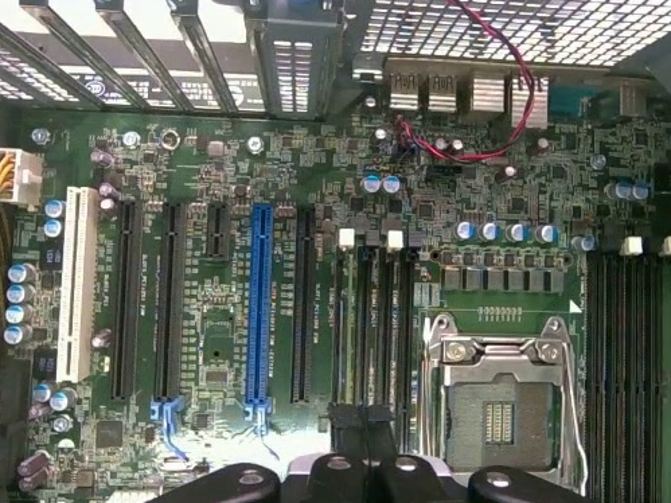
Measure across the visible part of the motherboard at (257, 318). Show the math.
Actual span ≈ 26.7 cm
Edges: (23, 326), (586, 309)
Span in pixels = sqrt((586 - 23)^2 + (326 - 309)^2) = 563 px
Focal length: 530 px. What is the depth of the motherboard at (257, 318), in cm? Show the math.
Depth = focal length * actual span / span in pixels = 530 * 26.7 / 563 = 25.1 cm
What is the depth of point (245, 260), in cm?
25.0
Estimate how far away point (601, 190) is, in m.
0.264
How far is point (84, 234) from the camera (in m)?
0.233
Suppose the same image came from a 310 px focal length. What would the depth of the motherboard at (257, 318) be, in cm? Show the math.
Depth = focal length * actual span / span in pixels = 310 * 26.7 / 563 = 14.7 cm
